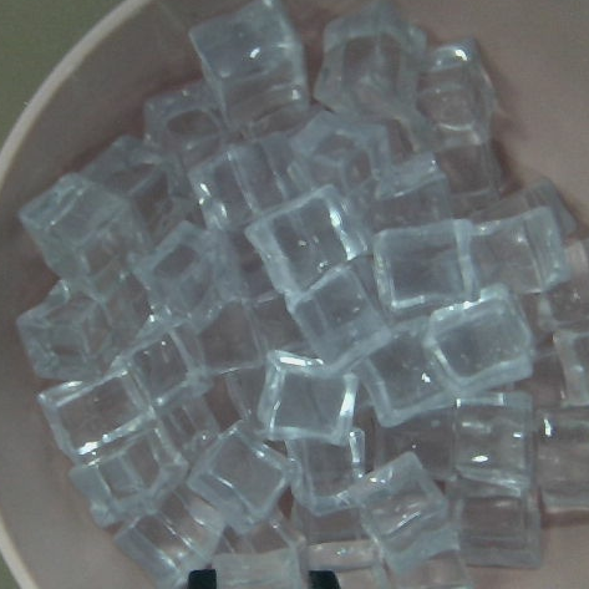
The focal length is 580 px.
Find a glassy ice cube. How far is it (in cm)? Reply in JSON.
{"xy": [425, 272], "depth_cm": 16.1}
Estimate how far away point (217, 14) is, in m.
0.14
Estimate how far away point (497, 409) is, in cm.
17.3
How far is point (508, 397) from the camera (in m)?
0.17
